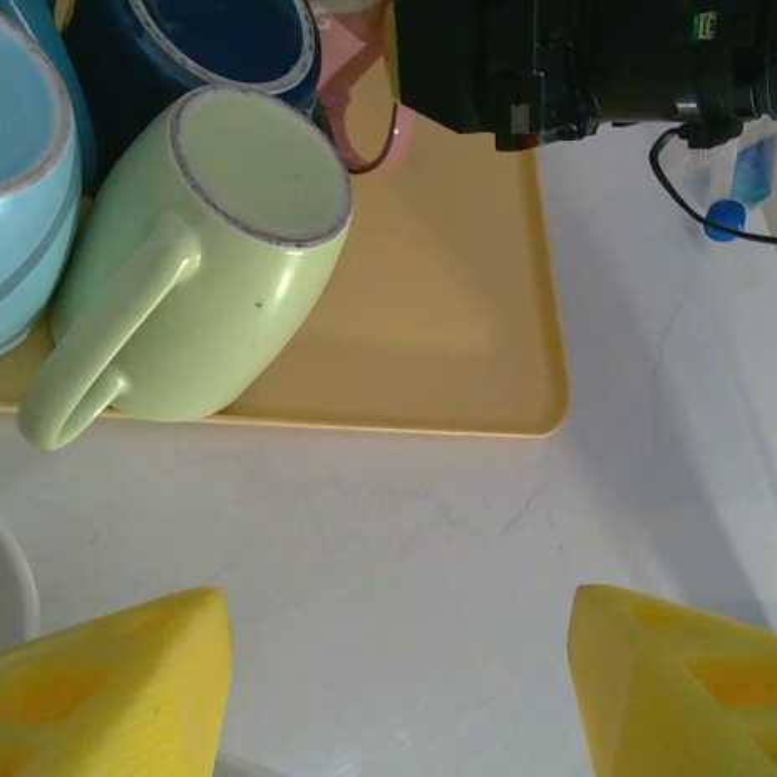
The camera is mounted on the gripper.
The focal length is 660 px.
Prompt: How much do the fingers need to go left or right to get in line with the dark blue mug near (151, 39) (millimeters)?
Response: Left by 78 mm.

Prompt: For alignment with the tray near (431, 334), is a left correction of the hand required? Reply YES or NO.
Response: NO.

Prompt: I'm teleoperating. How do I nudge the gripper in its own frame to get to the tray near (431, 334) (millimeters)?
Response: Right by 19 mm, down by 63 mm, forward by 262 mm.

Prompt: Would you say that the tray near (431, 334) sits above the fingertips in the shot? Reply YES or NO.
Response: YES.

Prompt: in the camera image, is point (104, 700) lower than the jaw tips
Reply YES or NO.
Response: YES.

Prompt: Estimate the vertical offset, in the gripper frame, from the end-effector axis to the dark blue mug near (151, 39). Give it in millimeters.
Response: Up by 78 mm.

